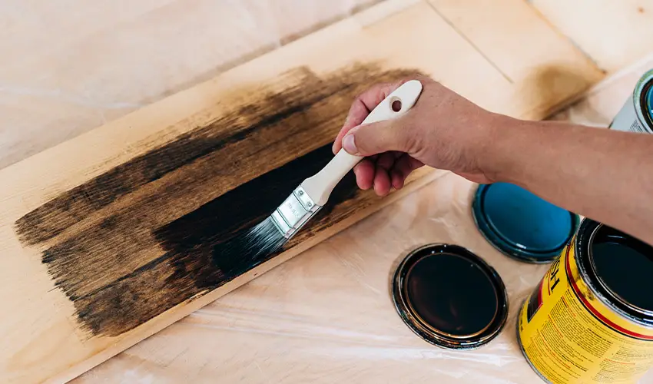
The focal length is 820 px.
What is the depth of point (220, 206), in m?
0.675
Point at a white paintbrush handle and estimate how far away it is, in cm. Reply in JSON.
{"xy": [347, 160], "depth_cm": 62.9}
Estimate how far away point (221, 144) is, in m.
0.710
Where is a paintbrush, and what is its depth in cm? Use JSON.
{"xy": [310, 190], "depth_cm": 63.1}
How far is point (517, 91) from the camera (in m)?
0.773
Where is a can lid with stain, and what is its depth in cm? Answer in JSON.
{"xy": [449, 296], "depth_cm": 65.6}
